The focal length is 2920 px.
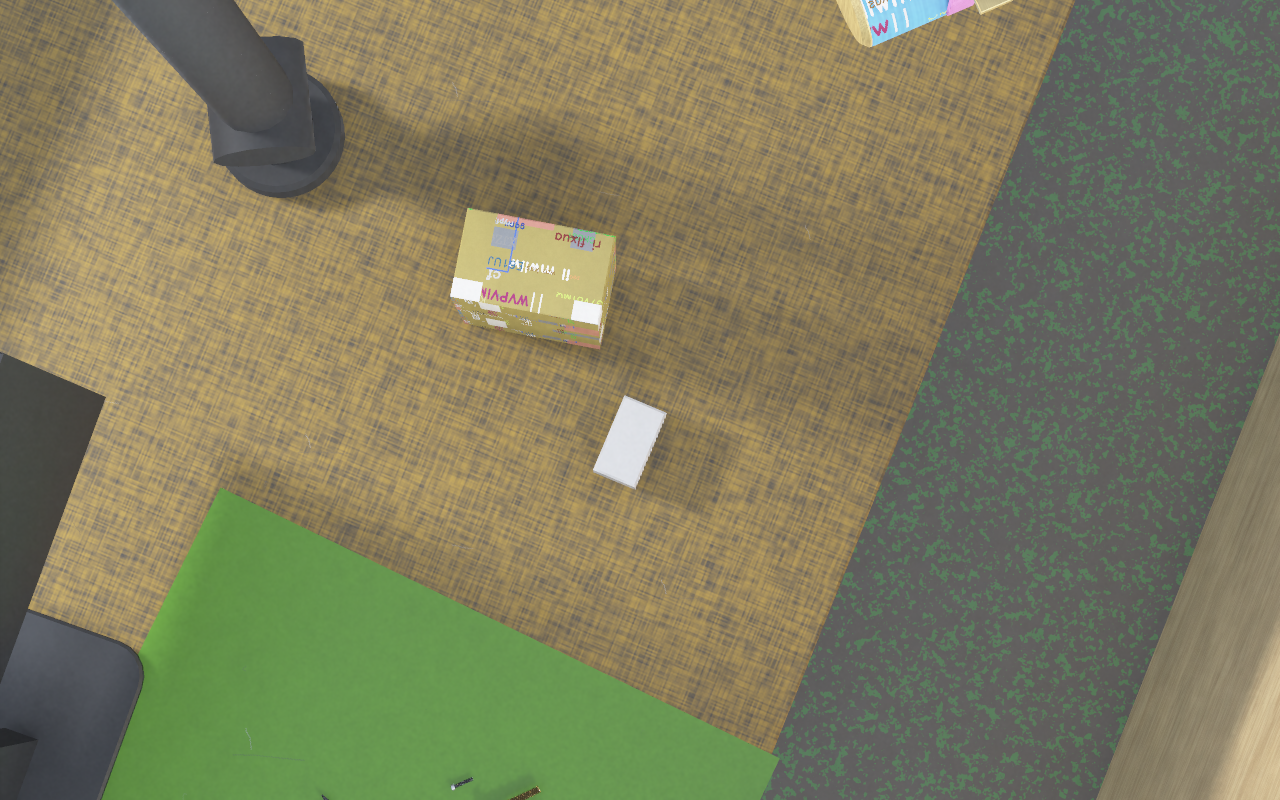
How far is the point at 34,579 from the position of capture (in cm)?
196.8

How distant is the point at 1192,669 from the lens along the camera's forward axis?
2.536 metres

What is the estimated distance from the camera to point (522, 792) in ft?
6.712

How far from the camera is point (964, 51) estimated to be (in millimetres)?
2088

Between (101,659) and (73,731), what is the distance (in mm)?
53

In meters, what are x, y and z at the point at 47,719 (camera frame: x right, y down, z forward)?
(-0.413, 0.223, 2.038)

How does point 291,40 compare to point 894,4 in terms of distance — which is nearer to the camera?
point 894,4

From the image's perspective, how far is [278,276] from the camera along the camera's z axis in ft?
6.801

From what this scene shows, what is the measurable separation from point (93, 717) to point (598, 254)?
19.48 inches

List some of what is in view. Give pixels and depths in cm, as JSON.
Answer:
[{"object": "block", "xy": [629, 442], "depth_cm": 202.9}]

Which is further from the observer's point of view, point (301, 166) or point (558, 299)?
point (301, 166)

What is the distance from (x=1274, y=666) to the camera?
2.230 meters

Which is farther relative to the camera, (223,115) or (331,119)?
(331,119)

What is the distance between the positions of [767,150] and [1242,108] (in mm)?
860

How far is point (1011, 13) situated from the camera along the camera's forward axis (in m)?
2.090

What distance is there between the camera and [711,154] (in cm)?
208.1

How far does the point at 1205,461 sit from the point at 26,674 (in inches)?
47.61

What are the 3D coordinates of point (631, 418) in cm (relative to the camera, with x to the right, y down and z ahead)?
(-0.6, 1.3, 203.1)
